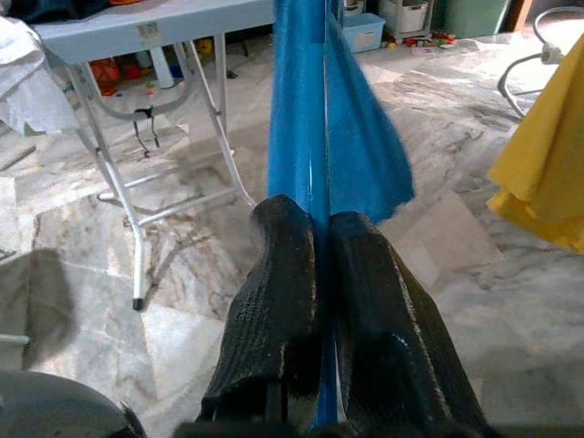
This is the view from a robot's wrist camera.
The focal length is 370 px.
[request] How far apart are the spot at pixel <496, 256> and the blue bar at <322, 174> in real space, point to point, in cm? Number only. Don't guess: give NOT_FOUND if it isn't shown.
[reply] 112.3
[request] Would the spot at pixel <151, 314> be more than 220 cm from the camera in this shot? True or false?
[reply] false
